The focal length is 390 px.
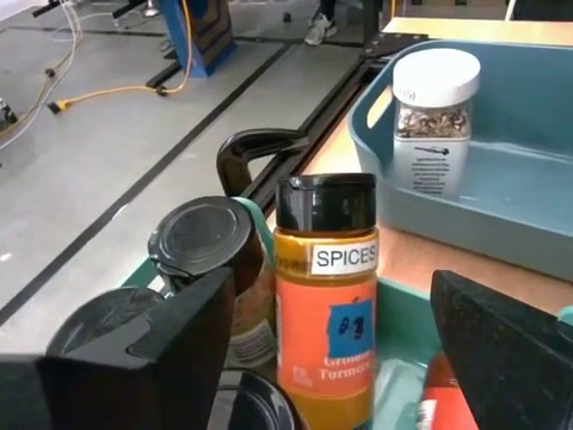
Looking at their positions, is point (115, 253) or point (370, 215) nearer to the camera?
point (370, 215)

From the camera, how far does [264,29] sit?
289.9cm

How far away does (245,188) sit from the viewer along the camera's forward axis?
0.339 m

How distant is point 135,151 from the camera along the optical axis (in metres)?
2.017

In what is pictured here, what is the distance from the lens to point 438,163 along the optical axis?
233 mm

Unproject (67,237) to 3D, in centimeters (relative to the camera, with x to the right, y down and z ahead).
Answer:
(-93.2, 9.4, 163.7)

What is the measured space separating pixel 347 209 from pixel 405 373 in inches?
4.28

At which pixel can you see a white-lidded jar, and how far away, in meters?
(436, 108), 0.212 meters

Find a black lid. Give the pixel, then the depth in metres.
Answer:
(327, 204), 0.158 metres

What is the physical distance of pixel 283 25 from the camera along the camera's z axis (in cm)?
289.6

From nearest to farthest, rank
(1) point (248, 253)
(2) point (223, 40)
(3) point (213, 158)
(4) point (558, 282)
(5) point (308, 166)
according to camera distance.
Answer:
(1) point (248, 253) → (4) point (558, 282) → (5) point (308, 166) → (3) point (213, 158) → (2) point (223, 40)

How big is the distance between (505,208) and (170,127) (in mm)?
2067

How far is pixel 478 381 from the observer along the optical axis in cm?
8.2

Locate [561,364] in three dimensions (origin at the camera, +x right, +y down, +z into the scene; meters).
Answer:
(0.044, 0.024, 0.060)

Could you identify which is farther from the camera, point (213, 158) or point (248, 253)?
point (213, 158)

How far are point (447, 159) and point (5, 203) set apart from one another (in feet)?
7.317

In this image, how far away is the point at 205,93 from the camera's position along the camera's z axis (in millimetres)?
2330

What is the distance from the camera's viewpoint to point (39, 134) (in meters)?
2.336

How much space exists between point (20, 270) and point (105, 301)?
1740 mm
